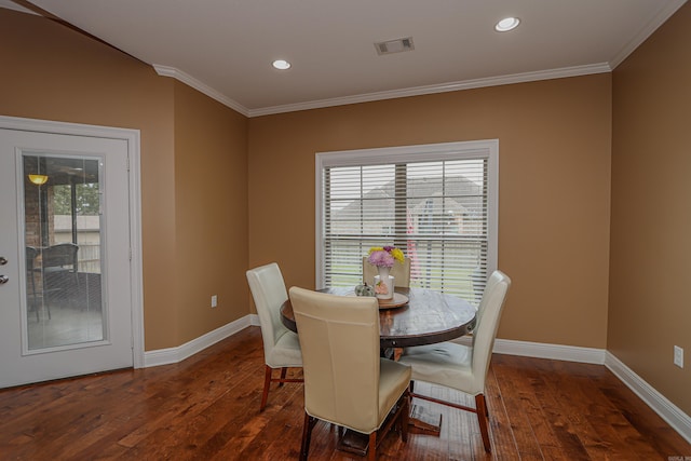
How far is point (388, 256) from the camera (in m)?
2.305
